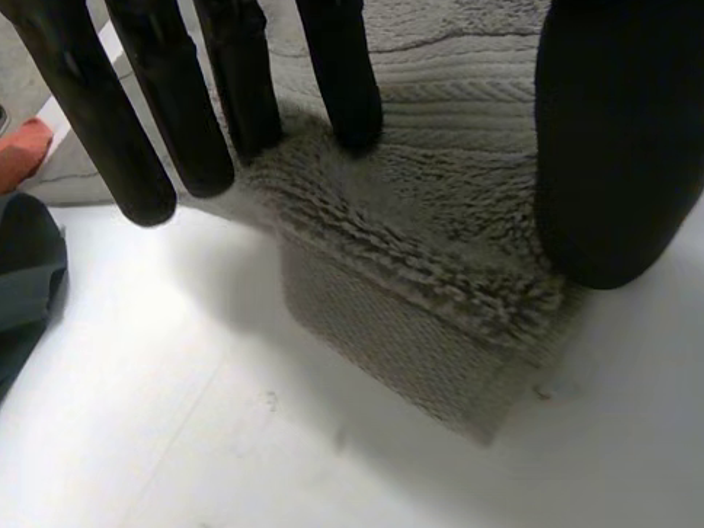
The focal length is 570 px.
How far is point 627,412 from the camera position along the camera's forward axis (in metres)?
0.10

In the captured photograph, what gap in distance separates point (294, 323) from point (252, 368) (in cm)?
1.7

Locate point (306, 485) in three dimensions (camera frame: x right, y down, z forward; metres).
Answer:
(-0.010, 0.047, 0.122)

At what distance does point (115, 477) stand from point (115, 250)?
0.372 feet

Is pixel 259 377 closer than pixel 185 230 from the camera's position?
Yes

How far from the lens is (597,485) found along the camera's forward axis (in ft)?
0.31

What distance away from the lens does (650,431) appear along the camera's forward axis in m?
0.10

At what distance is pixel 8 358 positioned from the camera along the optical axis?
23.8cm

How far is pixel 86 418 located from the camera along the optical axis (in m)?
0.19

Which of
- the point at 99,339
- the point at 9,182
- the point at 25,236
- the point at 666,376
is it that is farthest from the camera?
the point at 9,182

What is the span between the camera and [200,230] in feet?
0.69

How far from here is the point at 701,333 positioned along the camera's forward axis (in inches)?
4.00

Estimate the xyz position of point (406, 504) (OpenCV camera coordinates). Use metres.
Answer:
(0.010, 0.045, 0.108)

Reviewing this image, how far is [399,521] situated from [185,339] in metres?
0.10

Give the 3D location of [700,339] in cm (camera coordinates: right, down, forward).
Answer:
(6.0, 1.3, 10.1)

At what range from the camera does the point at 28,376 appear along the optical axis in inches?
9.13

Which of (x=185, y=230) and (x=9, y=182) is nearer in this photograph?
(x=185, y=230)

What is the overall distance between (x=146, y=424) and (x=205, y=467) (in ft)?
0.11

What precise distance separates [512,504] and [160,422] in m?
0.10

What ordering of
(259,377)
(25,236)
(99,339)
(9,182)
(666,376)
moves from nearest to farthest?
(666,376) → (259,377) → (99,339) → (25,236) → (9,182)

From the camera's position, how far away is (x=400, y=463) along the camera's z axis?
0.368 feet

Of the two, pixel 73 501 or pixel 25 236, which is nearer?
pixel 73 501
